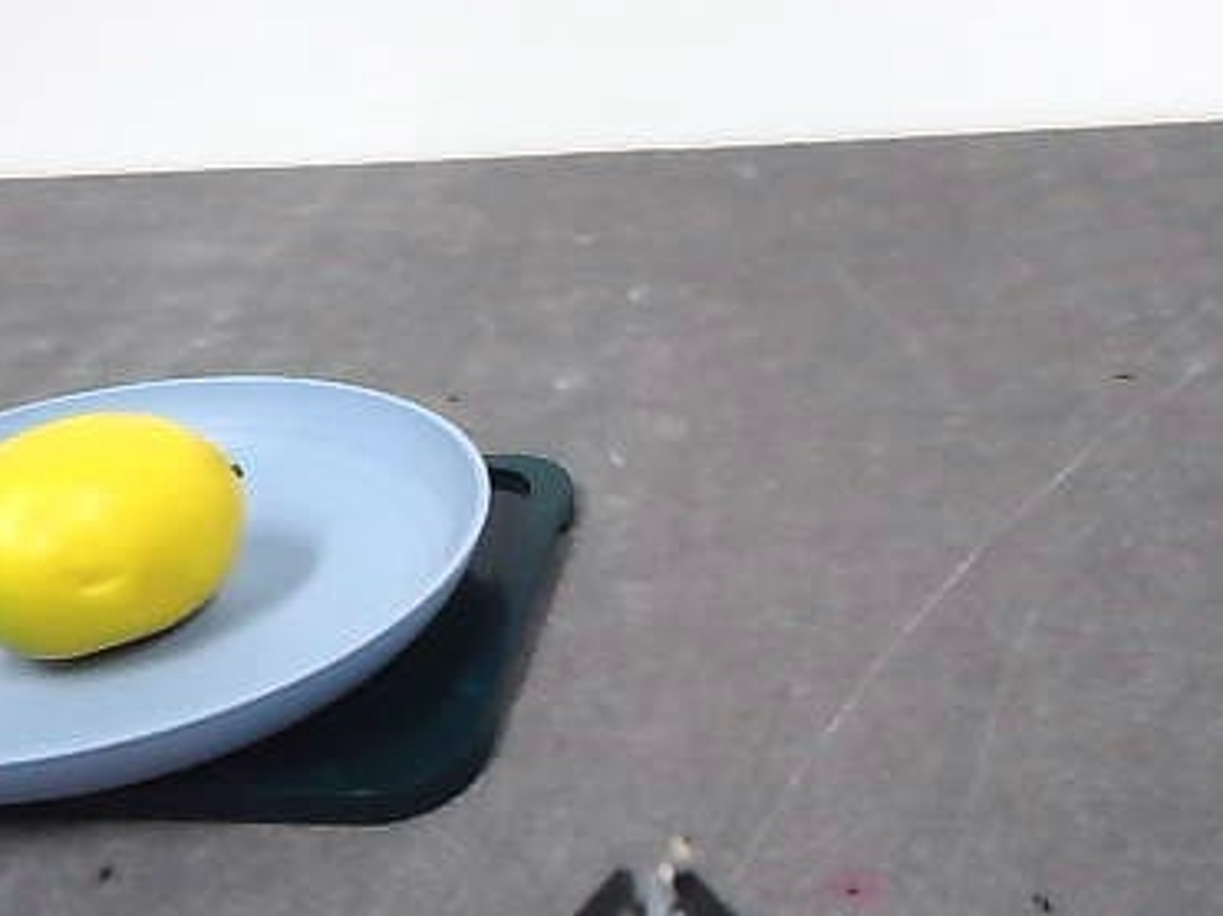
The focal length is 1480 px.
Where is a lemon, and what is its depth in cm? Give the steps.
Location: (80, 535)
Edges: (44, 427), (106, 645)
Size in pixels = √((106 − 44)² + (645 − 427)²) = 227 px
Physical size ≈ 5.4 cm
Distance from the camera = focal length × physical size ÷ size in pixels = 1480 × 5.4 ÷ 227 = 35.2 cm
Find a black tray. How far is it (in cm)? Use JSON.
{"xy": [403, 743], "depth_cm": 34.0}
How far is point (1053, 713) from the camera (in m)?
0.34
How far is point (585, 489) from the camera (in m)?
0.45
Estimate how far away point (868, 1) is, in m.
0.69
